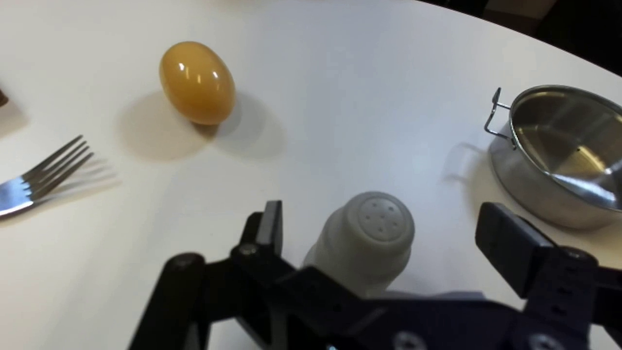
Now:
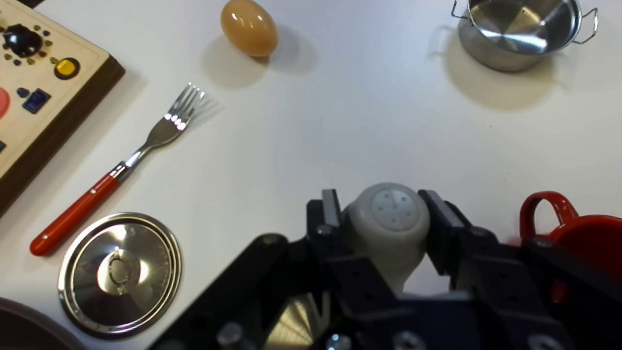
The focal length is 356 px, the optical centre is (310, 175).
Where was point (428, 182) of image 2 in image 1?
out of view
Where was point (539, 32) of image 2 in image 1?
[603, 182]
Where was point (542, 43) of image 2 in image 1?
[609, 197]
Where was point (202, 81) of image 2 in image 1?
[111, 144]
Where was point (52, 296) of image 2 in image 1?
out of view
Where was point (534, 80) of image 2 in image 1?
[601, 248]
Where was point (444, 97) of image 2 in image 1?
[463, 243]
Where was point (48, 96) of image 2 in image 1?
out of view
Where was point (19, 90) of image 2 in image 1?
out of view
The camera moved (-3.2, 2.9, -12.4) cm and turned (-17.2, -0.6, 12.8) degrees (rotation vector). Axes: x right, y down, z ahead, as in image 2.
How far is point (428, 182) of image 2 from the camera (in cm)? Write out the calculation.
Same point in image 1: out of view, so can't triangulate
Depth by eye ≈ 31.4 cm
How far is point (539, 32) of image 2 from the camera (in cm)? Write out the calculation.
Same point in image 1: (603, 182)
Lens distortion: small
With the camera's turn undone = (603, 182) rotated by (17.2, 0.6, -12.8) degrees = (612, 0)
Parallax in x = 612 - 539 = 73 px
Pixels from centre = 612 - 310 = 302 px
Depth = (focal length · move right - pixels from centre · move ahead) / parallax = (356 · (-3.2) - 302 · (-12.4)) / 73 = (-1139.2 - (-3744.8)) / 73 = 2605.6 / 73 = 35.7 cm
